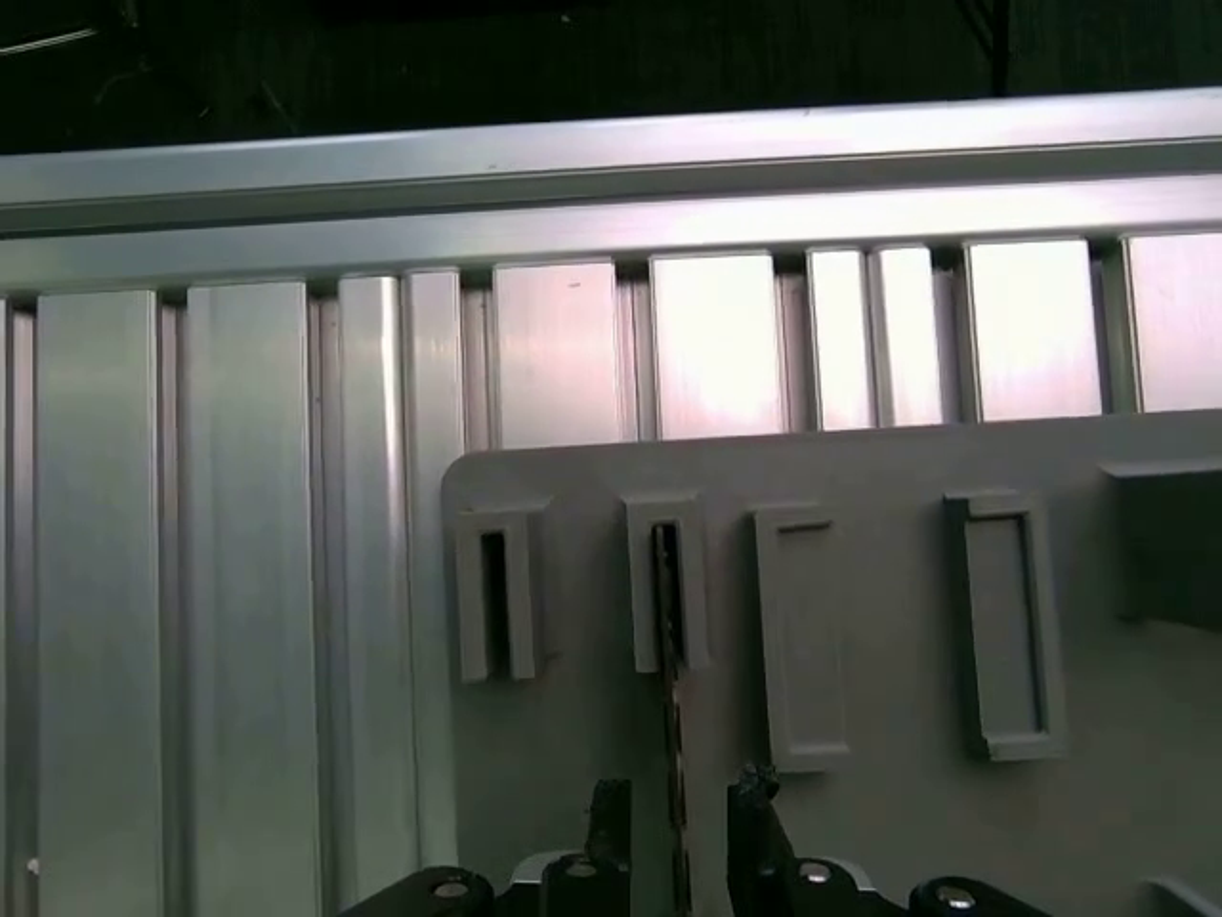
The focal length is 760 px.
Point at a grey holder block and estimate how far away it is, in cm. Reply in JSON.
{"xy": [1012, 677], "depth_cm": 16.8}
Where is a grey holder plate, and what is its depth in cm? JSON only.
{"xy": [913, 600], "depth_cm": 17.8}
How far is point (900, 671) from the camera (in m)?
0.177
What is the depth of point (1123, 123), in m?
0.188
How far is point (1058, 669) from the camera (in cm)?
16.5
